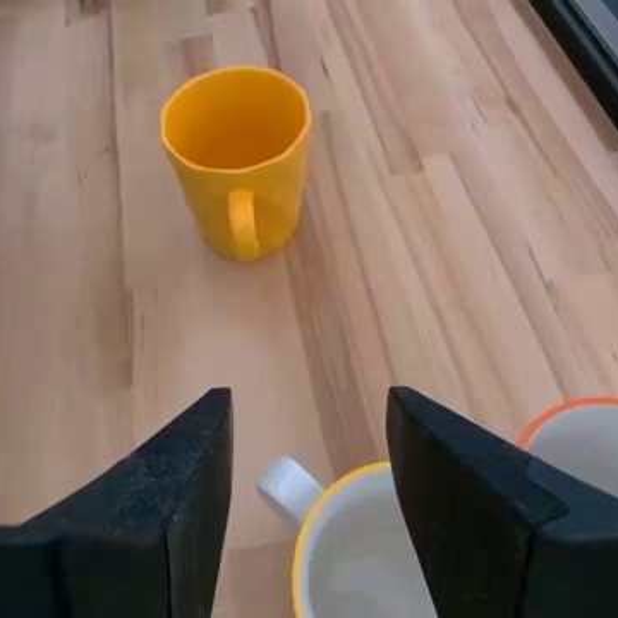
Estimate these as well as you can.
1. Which is horizontally closer to the image's left edge, the orange-rimmed white mug located at (613,440) or the yellow dotted mug located at (236,114)? Answer in JSON.
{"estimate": "the yellow dotted mug"}
2. A scan reads the image's pixels row by row starting from the top. Which does it reach first, the yellow dotted mug located at (236,114) or the orange-rimmed white mug located at (613,440)? Answer in JSON.
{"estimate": "the yellow dotted mug"}
3. Which way would a fan aimed from the yellow dotted mug located at (236,114) at the orange-rimmed white mug located at (613,440) push the air, right or left as seen by the camera? Answer in JSON.
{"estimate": "right"}
4. Advising a photographer using on-camera flash on two matching objects: which risks being overexposed, the yellow dotted mug located at (236,114) or the yellow-rimmed white mug located at (357,577)? Answer in JSON.
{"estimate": "the yellow-rimmed white mug"}
